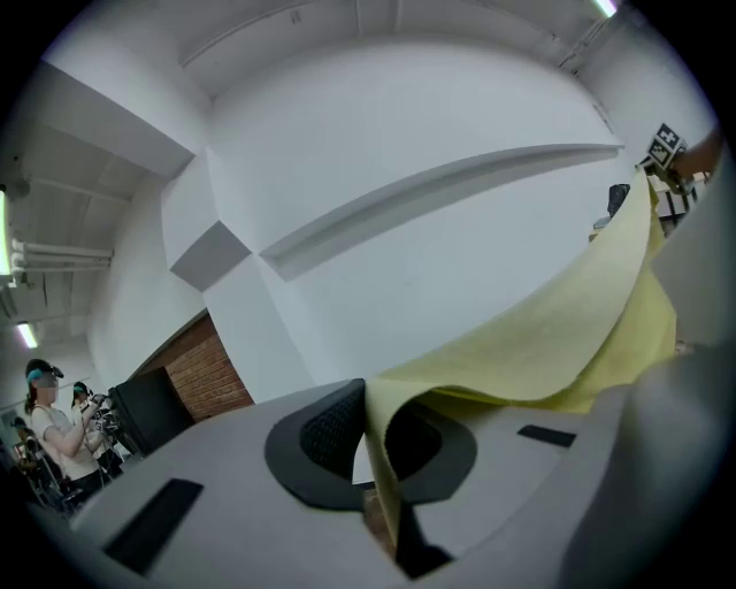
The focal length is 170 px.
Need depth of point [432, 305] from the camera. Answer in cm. approx. 83.9 cm
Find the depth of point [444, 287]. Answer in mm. approx. 826 mm
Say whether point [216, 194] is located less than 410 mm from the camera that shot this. nope
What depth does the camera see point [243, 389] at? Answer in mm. approx. 959 mm
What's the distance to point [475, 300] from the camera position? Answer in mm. approx. 821 mm
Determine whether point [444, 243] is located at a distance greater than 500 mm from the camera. yep
